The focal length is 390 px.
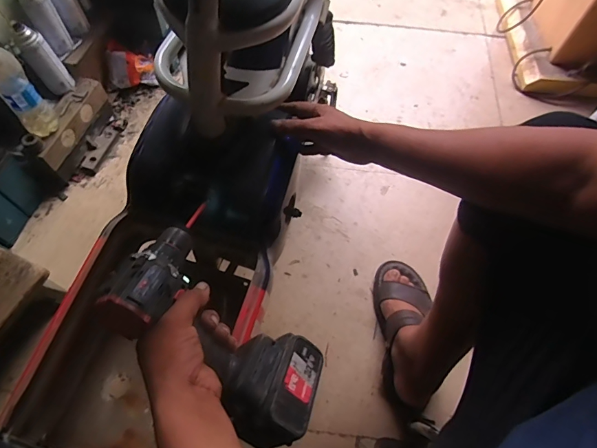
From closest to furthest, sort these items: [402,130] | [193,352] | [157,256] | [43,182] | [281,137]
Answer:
1. [193,352]
2. [157,256]
3. [402,130]
4. [281,137]
5. [43,182]

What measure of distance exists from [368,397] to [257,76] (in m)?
0.613

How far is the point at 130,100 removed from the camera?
1073 millimetres

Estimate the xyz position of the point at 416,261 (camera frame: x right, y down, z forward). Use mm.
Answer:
(270, 85, 899)

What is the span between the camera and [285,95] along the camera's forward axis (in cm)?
50.3

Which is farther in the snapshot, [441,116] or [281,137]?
[441,116]

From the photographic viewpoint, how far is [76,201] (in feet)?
3.064

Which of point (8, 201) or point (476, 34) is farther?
point (476, 34)

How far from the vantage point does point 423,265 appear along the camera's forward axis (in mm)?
894

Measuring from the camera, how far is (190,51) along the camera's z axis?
43.3 centimetres

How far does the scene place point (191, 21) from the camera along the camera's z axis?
1.336ft

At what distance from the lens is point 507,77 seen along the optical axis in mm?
1226

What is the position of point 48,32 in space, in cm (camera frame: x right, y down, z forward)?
(-56.0, -43.0, 86.5)

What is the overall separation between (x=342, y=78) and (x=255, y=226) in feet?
2.606

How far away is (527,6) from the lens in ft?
4.575

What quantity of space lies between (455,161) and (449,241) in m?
0.146

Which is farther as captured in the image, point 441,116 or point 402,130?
point 441,116

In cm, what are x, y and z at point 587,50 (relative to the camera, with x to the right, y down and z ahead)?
(89.0, -53.4, 121.0)

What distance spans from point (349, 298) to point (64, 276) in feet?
2.047

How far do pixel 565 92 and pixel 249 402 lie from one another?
130.8 centimetres

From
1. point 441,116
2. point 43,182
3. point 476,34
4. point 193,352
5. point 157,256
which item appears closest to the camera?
point 193,352

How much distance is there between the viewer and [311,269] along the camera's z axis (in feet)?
2.861

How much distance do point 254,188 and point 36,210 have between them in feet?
2.229
